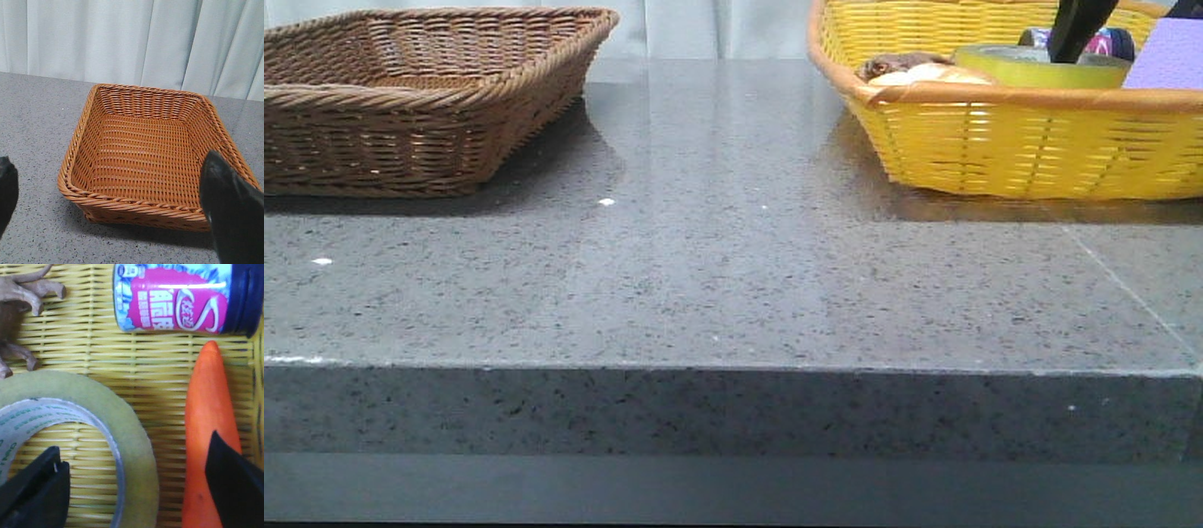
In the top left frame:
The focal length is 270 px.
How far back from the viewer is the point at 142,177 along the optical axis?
0.41 meters

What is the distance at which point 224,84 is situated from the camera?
0.75 metres

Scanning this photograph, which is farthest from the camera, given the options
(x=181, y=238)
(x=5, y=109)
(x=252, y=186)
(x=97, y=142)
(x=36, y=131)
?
(x=5, y=109)

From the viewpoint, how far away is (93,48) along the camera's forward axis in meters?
0.70

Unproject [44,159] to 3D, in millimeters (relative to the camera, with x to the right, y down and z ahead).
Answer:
(-140, 45, 431)

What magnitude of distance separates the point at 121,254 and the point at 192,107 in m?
0.34

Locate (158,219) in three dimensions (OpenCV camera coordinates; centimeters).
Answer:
(2.9, 9.9, 31.4)

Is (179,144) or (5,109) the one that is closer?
(179,144)

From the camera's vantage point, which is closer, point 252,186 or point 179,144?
point 252,186

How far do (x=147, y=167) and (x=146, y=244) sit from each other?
130mm

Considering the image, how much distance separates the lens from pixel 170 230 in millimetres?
349

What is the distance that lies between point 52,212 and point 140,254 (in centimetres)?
12.0

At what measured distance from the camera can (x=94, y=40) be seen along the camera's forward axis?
27.04 inches

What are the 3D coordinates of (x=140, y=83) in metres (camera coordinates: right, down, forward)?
(0.022, -0.134, 0.749)

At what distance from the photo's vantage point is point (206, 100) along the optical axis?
545 millimetres

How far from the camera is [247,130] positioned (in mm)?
612

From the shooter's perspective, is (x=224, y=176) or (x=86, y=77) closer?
(x=224, y=176)

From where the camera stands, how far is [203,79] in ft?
2.43

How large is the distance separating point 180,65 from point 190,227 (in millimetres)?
487

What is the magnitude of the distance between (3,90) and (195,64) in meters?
0.49

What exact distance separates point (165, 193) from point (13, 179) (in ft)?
1.04

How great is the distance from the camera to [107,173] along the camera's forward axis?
0.41m

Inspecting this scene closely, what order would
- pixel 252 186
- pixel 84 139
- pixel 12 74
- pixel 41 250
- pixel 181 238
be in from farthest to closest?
pixel 12 74, pixel 84 139, pixel 181 238, pixel 41 250, pixel 252 186
